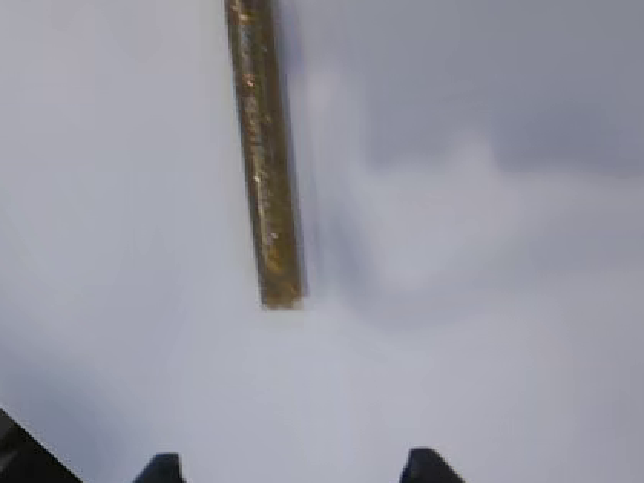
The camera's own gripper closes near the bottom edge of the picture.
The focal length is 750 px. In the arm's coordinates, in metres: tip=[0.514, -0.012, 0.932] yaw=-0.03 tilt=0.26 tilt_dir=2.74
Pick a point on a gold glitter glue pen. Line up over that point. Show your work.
Gold glitter glue pen: pixel (252, 13)
Going straight down, the gripper lands at: (377, 258)
Error right in the image ~ -0.040 m
Error up in the image ~ 0.075 m
Image right, in the arm's axes = (cos(yaw), sin(yaw)) = (cos(-0.03), sin(-0.03)) = (1.000, -0.030)
Image up, in the arm's axes = (-sin(yaw), cos(yaw)) = (0.030, 1.000)
Move = error right * image right + error up * image up = -0.040 * (1.000, -0.030) + 0.075 * (0.030, 1.000) = (-0.038, 0.076) m
Target = tip + move = (0.514, -0.012) + (-0.038, 0.076) = (0.476, 0.064) m
Distance to move = sqrt((-0.038)**2 + 0.076**2) = 0.085 m
Lined up before the move (within 0.02 m)? 0.085 >= 0.02, so no
